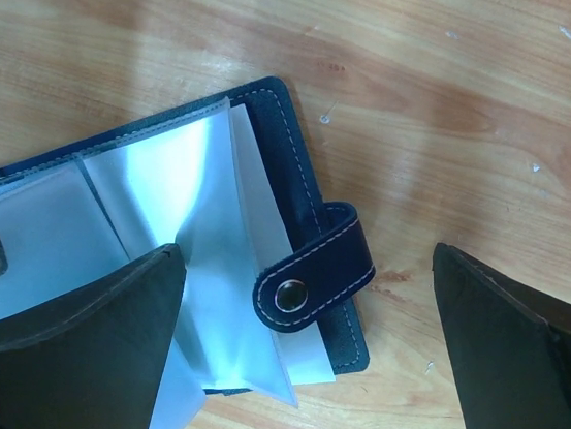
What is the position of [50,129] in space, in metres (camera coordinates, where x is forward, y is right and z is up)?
(0.151, -0.078, 0.028)

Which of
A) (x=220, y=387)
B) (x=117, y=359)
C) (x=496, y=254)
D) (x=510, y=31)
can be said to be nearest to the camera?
(x=117, y=359)

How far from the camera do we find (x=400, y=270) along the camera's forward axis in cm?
15.3

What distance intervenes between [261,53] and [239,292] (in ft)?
0.25

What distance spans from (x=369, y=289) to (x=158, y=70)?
4.00 inches

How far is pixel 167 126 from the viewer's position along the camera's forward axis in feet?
0.47

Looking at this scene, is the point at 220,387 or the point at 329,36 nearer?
the point at 329,36

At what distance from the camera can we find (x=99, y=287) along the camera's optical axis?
0.348ft

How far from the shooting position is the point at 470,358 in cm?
11.3

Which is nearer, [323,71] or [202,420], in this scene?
[323,71]

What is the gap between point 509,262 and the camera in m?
0.15

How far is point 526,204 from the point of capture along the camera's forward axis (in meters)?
0.14

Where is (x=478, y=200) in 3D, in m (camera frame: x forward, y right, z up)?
(0.142, 0.064, 0.005)

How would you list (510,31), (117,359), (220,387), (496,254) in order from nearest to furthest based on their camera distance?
1. (117,359)
2. (510,31)
3. (496,254)
4. (220,387)

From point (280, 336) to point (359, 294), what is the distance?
1.25 inches

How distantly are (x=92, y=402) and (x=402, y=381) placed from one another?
0.382 ft

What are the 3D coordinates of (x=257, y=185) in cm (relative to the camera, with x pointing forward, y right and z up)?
(14.1, -0.8, 0.9)

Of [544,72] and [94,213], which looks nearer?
[544,72]

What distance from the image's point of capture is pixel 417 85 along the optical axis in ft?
0.43

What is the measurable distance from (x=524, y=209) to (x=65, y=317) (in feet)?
0.44

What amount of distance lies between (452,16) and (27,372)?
13.3cm

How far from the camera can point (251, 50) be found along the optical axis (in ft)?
0.44

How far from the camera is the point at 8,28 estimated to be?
14.2cm
